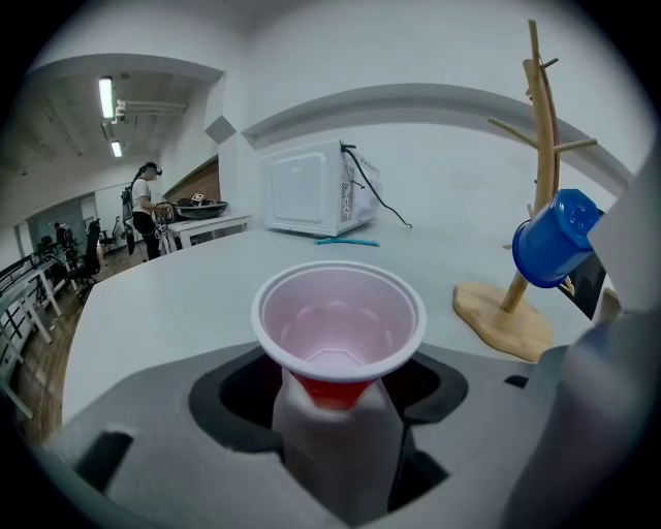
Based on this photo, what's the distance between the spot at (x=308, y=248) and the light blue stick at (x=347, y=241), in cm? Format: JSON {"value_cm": 11.4}
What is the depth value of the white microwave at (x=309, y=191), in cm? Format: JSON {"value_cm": 39.0}
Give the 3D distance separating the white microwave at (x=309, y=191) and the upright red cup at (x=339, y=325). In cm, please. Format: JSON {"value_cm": 36.9}
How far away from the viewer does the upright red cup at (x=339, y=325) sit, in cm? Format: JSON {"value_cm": 11.3}
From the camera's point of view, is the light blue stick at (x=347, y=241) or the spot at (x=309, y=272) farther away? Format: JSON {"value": "light blue stick at (x=347, y=241)"}
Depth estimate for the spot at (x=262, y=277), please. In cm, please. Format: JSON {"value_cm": 23.2}
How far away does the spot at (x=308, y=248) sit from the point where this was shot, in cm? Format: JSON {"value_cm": 36.6}
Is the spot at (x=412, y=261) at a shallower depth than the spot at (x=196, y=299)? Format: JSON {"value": false}
